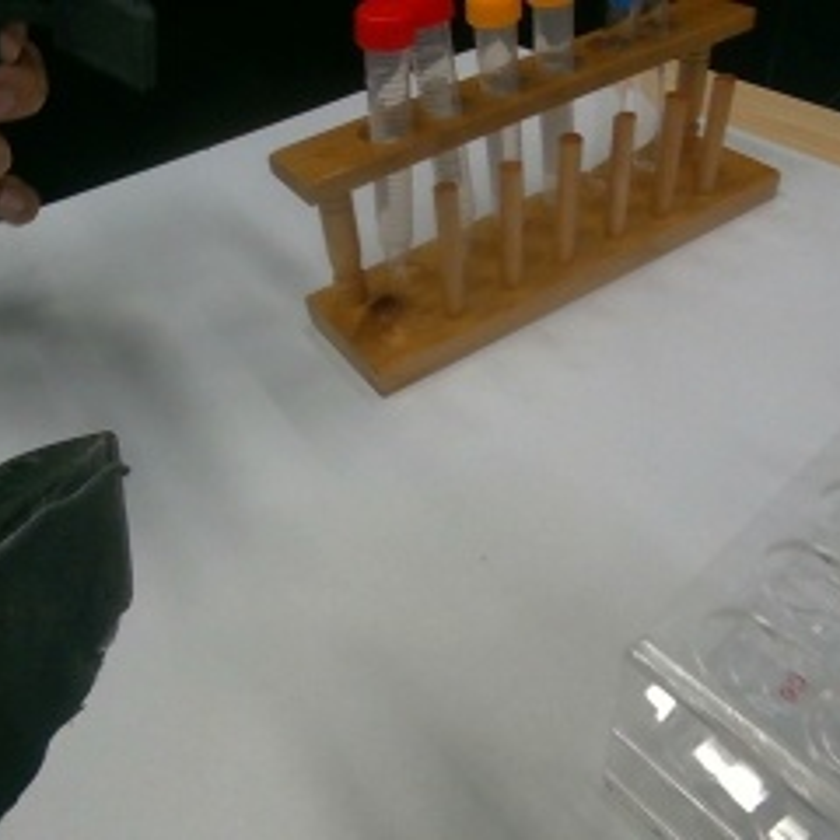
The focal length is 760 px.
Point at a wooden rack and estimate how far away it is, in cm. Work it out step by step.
Location: (505, 267)
Opposite edges: (332, 270), (726, 125)
Apparent span = √((726 - 332)² + (270 - 125)²) = 420 px
Physical span ≈ 19.4 cm
Depth = focal length · physical span / apparent span = 760 · 19.4 / 420 = 35.1 cm
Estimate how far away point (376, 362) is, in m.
0.31
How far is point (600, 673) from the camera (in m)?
0.22
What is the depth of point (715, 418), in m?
0.29
